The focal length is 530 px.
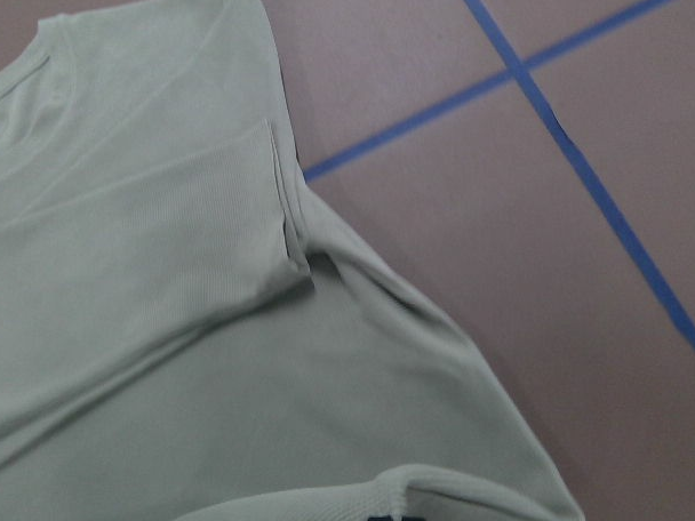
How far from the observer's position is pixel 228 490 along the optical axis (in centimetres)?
31.6

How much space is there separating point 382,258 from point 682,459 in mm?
201

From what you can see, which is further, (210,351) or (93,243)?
(93,243)

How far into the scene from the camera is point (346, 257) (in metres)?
0.345

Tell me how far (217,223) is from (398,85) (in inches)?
6.33

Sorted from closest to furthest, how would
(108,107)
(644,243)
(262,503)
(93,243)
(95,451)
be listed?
(262,503), (644,243), (95,451), (93,243), (108,107)

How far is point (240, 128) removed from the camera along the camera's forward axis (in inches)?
15.20

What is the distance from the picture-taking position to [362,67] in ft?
1.267

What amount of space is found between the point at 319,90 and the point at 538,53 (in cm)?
15.6

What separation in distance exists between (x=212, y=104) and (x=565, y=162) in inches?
9.99

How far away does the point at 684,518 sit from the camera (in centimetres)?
27.3

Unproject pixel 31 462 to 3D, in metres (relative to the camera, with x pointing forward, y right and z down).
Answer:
(0.343, -0.205, 0.131)

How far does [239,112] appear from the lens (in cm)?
39.0

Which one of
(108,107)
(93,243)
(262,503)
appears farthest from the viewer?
(108,107)

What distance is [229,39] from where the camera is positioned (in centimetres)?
41.2

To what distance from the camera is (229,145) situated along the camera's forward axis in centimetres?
38.3

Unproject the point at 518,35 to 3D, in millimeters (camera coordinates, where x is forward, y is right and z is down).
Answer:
(372, 120, -158)

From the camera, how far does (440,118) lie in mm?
364

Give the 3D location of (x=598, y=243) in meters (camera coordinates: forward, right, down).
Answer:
(0.321, 0.153, -0.010)

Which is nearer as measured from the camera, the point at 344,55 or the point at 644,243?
the point at 644,243

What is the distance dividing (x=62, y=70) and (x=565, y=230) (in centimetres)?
40.8

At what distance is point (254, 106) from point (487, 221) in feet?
0.618
